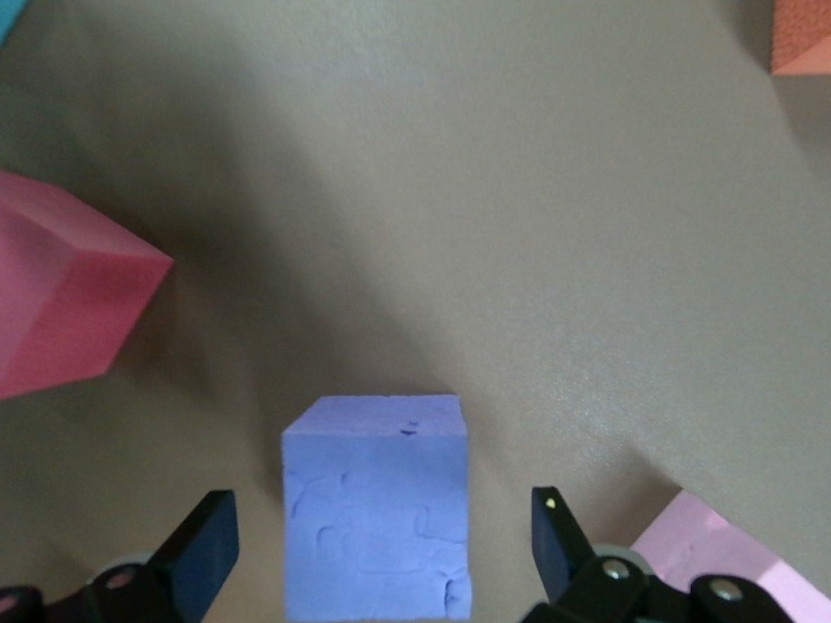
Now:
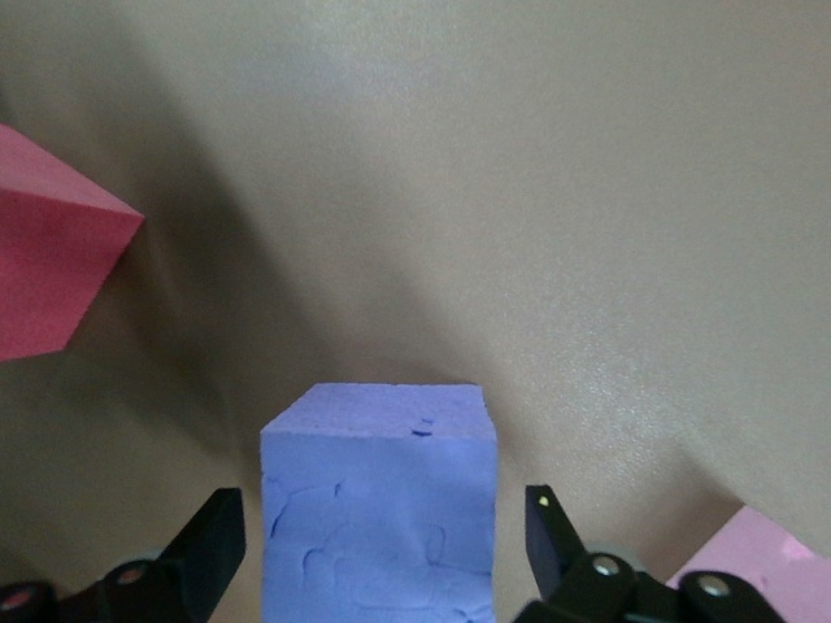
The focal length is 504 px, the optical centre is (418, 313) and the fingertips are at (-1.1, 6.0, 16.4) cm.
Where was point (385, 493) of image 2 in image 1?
[381, 480]
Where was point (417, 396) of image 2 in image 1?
[405, 404]
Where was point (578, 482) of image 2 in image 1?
[543, 474]
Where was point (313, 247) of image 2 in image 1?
[316, 282]
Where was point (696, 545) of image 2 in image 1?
[644, 524]
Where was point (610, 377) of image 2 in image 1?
[567, 385]
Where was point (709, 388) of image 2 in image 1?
[649, 392]
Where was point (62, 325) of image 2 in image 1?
[104, 353]
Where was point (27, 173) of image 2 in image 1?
[84, 230]
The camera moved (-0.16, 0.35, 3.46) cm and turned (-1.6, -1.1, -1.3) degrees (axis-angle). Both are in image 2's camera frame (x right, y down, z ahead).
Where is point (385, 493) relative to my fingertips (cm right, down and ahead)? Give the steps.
In image 1: (381, 480)
Lens distortion: small
Without the rotation = (381, 480) rotated by (1.6, 1.1, 1.3) degrees = (387, 464)
Shift in y = 464 - 493 = -29 px
Pixels from centre = 464 - 313 = 151 px
Depth = (focal length * move down - pixels from centre * move ahead) / shift = (504 * 0.35 - 151 * 3.46) / (-29) = (176.4 - 522.46) / (-29) = -346.06 / (-29) = 11.9 cm
Right of the camera = (x - centre x) * depth / focal length = (385 - 418) * 11.9 / 504 = -0.8 cm
Down from the camera = (y - centre y) * depth / focal length = (493 - 313) * 11.9 / 504 = 4.2 cm
From the fingertips = (right, down, depth) - fingertips = (-0.8, 4.2, 11.9) - (-1.1, 6.0, 16.4) = (0.3, -1.8, -4.5) cm
Between the fingers? no
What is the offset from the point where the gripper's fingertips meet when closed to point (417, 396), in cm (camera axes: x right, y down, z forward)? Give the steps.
In image 1: (405, 404)
Lens distortion: small
Without the rotation = (405, 404) rotated by (1.6, 1.1, 1.3) degrees = (413, 389)
Shift in y = 389 - 396 = -7 px, too small to triangulate
Depth by eye: about 16.3 cm
Right of the camera = (x - centre x) * depth / focal length = (417 - 418) * 16.3 / 504 = 0.0 cm
Down from the camera = (y - centre y) * depth / focal length = (396 - 313) * 16.3 / 504 = 2.7 cm
From the fingertips = (right, down, depth) - fingertips = (0.0, 2.7, 16.3) - (-1.1, 6.0, 16.4) = (1.1, -3.3, -0.1) cm
Between the fingers? no
